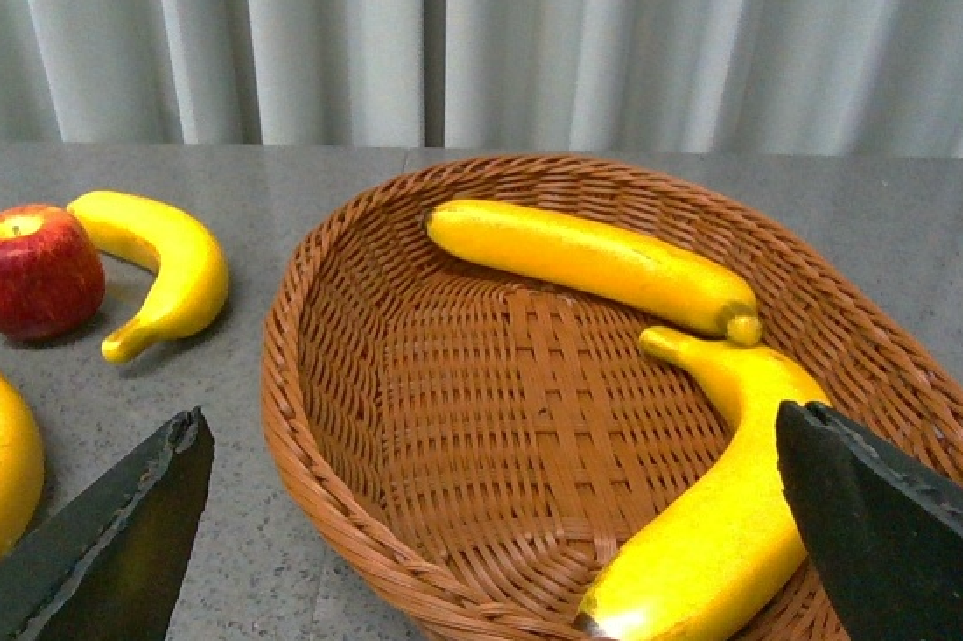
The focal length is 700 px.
How far across, left or right, is the small apple located at (32, 272) from the jaws?
left: 8.0 inches

Please estimate how far the small apple located at (32, 272) lies ahead of the gripper tips along its pointing axis.
around 9.0 inches

